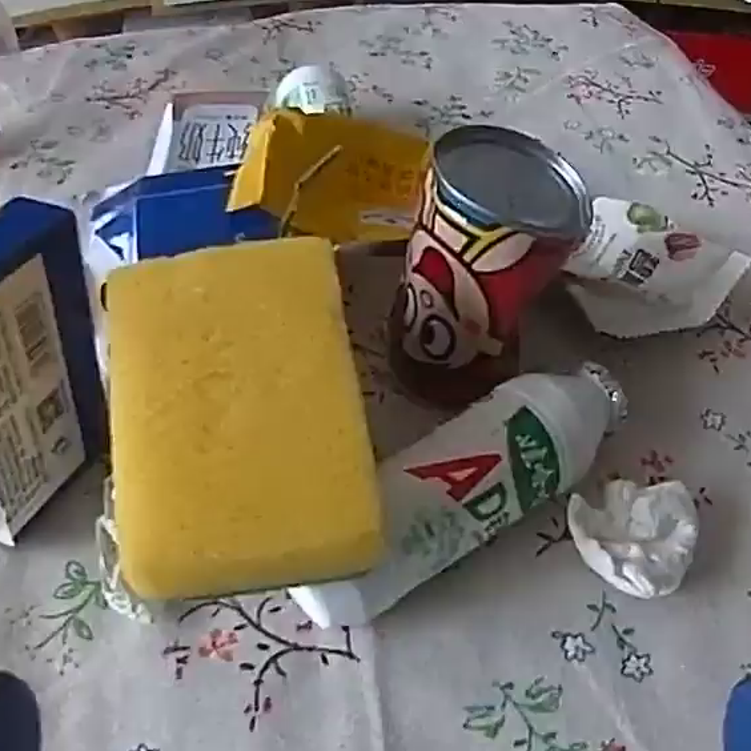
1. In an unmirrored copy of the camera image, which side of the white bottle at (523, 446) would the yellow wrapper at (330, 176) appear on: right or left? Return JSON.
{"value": "left"}
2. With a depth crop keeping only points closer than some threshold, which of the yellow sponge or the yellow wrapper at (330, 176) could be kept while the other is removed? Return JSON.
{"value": "the yellow sponge"}
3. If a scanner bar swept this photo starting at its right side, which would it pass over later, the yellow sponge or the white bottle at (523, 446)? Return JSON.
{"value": "the yellow sponge"}
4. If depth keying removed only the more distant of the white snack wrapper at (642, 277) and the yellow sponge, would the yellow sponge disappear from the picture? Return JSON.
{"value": "no"}
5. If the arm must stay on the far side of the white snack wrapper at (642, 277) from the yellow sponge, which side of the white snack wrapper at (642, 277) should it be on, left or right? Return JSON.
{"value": "right"}
